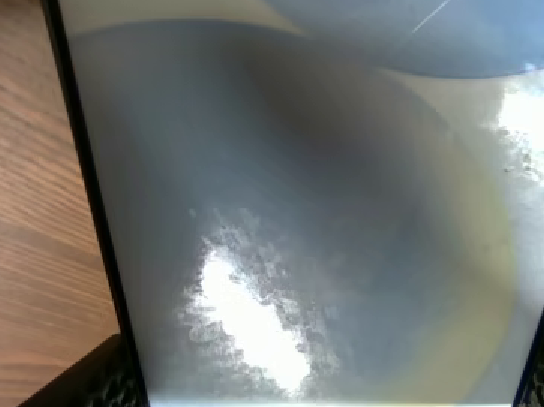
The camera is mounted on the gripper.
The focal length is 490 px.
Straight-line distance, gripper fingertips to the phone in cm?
Approx. 6 centimetres.
